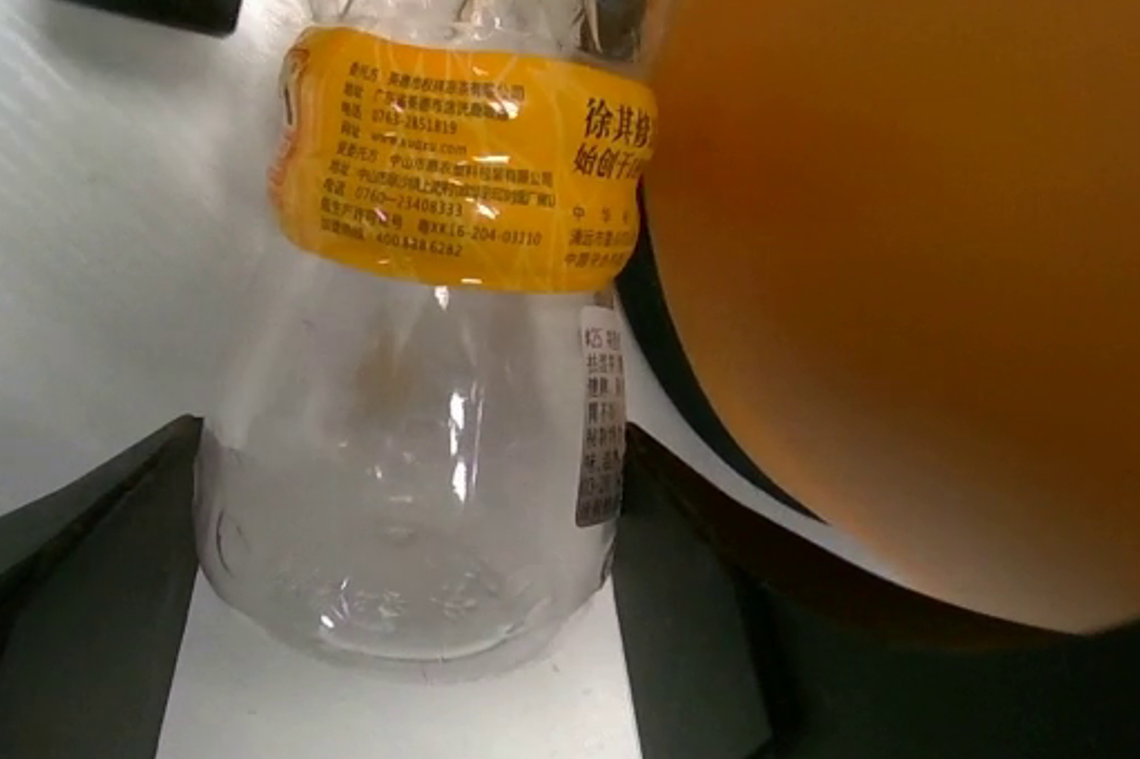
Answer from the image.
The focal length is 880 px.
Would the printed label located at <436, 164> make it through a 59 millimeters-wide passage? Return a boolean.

true

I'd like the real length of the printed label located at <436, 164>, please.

48 millimeters

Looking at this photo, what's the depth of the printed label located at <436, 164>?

108 millimeters

